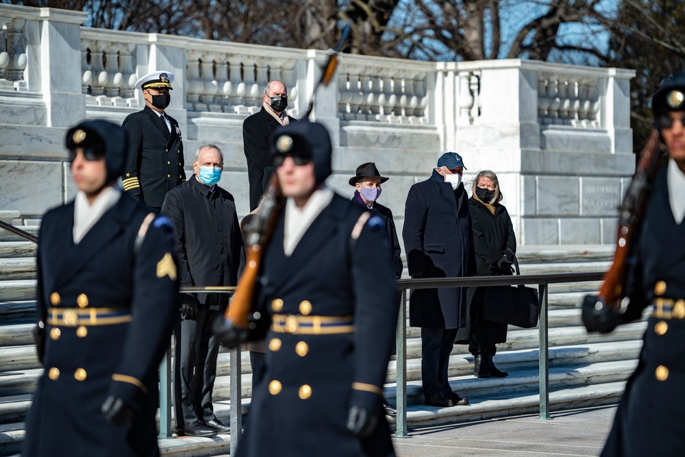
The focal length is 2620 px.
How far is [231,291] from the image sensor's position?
16734 mm

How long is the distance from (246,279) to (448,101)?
2675cm

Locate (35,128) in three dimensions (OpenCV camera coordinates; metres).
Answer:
(-3.10, -1.01, 26.56)

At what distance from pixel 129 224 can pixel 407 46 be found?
1804 inches

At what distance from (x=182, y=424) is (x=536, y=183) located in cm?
1910

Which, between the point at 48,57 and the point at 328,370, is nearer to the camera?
the point at 328,370

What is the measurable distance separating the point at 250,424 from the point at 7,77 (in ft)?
57.7

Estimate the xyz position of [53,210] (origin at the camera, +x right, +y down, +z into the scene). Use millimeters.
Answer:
(-1153, -74, 10477)

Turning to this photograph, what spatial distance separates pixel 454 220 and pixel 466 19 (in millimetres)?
31965

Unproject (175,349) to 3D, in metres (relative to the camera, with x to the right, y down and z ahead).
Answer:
(-1.12, 0.81, 17.53)

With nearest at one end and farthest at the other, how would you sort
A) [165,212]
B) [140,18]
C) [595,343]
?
1. [165,212]
2. [595,343]
3. [140,18]

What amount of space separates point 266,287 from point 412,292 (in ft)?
36.5

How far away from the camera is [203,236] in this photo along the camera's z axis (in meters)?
17.9

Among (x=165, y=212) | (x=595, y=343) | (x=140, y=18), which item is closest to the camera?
(x=165, y=212)

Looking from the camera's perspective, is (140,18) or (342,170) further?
(140,18)

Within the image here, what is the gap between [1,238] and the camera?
2345 cm

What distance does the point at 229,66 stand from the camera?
32.2 meters

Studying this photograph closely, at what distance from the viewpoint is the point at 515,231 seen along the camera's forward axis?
35625 millimetres

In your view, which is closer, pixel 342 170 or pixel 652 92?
pixel 342 170

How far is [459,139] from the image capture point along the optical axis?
3631 cm

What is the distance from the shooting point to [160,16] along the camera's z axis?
58062 mm

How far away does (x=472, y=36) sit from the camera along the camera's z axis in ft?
175

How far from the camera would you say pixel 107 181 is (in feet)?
33.2
